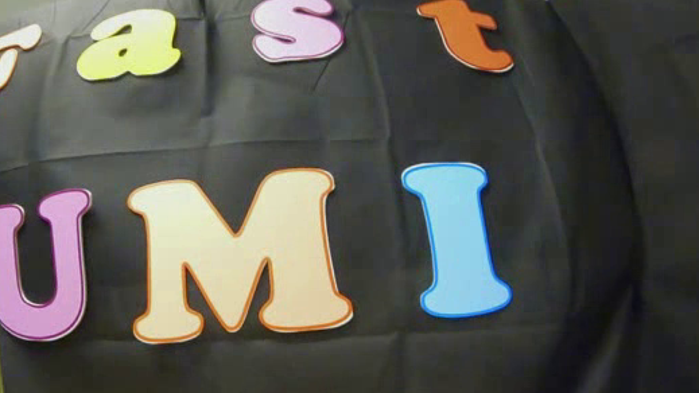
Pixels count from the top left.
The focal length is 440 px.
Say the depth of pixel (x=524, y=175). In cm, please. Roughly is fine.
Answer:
83 cm
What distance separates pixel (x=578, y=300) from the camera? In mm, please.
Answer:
755 mm
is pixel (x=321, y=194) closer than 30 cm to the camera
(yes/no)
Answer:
no
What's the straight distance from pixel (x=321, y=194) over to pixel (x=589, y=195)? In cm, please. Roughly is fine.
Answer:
58 cm
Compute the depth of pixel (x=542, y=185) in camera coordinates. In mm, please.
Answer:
829 mm
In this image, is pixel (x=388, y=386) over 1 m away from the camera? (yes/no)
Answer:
no
